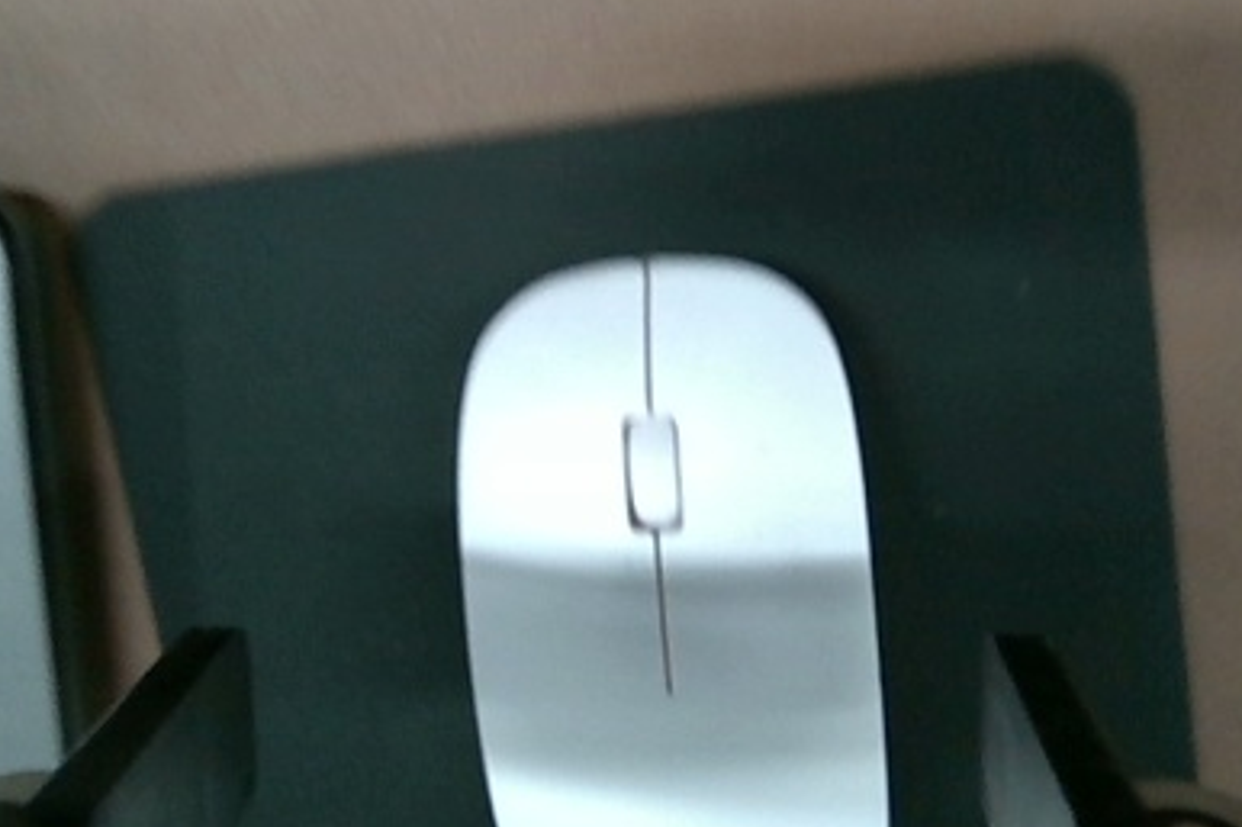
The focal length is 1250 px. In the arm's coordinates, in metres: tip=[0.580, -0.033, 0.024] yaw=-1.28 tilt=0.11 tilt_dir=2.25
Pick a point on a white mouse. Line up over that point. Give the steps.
White mouse: pixel (670, 574)
Spot straight below the gripper: (627, 673)
Gap right in the image ≈ 0.007 m
Gap up in the image ≈ 0.015 m
Image right, in the arm's axes = (cos(yaw), sin(yaw)) = (cos(-1.28), sin(-1.28)) = (0.287, -0.958)
Image up, in the arm's axes = (-sin(yaw), cos(yaw)) = (0.958, 0.287)
Move = gap right · image right + gap up · image up = 0.007 · (0.287, -0.958) + 0.015 · (0.958, 0.287) = (0.016, -0.002) m
New position = tip + move = (0.580, -0.033) + (0.016, -0.002) = (0.596, -0.035) m
Distance to move = √(0.016² + (-0.002)²) = 0.016 m
Lined up already (within 0.02 m)? 0.016 < 0.02, so yes
